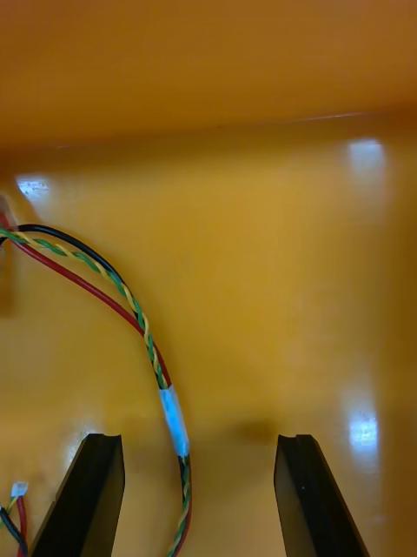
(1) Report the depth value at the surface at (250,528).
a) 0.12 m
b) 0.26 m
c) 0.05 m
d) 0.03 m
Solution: a) 0.12 m
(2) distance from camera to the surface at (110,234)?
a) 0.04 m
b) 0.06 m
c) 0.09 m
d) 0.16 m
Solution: c) 0.09 m
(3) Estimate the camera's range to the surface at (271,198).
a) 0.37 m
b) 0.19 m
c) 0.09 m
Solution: c) 0.09 m
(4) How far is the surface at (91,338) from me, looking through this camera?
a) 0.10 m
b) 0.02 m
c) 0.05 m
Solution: a) 0.10 m
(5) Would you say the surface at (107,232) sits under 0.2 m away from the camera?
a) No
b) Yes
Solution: b) Yes
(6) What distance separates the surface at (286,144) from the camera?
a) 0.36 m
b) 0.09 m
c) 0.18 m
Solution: b) 0.09 m
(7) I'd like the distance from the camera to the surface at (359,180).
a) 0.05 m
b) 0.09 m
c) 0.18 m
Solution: b) 0.09 m
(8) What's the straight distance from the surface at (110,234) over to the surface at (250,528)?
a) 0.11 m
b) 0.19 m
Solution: a) 0.11 m
